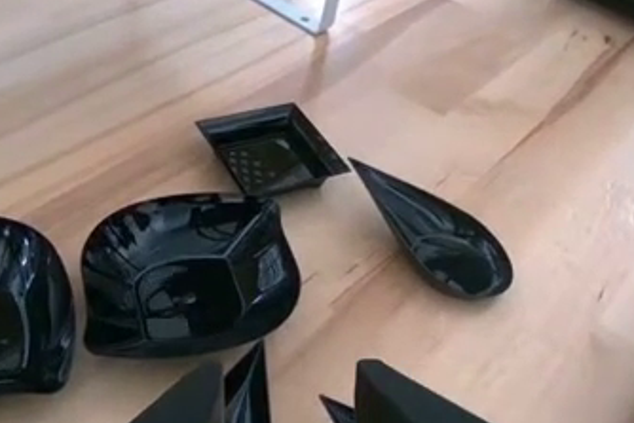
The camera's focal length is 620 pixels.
my fingertips and the square plate at pixel 278,156: how far apart? Round it.
=> 10 inches
How far must the end effector move forward until its tips are level with the pointed plate at pixel 454,249? Round it.
=> 8 inches
Estimate how far the pointed plate at pixel 454,249 sits to the left or right of the gripper tips. Round it.
=> right: 4 inches
